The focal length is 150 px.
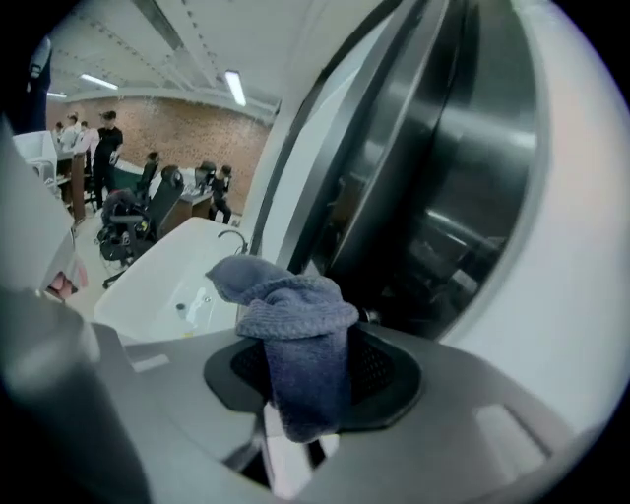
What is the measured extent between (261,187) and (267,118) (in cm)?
193.7

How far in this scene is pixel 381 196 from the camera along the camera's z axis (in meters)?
0.095

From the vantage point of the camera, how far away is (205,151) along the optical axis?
2.632 metres

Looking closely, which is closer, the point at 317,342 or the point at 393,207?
the point at 317,342

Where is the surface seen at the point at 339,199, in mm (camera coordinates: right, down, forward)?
(20, -41, 122)

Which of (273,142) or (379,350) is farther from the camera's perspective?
(273,142)

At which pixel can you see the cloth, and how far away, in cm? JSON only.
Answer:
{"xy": [296, 316], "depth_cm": 7.4}

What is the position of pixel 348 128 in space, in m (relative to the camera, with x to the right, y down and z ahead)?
(0.030, -0.108, 0.111)

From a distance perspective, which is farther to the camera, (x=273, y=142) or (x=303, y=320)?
(x=273, y=142)

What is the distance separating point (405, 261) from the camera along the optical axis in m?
0.093

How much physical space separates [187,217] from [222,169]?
3.960 feet

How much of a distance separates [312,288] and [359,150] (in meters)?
0.118

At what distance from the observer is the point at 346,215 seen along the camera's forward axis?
0.112m

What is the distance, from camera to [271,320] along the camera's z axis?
7.3cm

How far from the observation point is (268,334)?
70mm

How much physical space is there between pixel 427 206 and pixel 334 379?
0.127m

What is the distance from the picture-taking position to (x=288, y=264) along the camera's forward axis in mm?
156

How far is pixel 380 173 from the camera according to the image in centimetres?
9.1
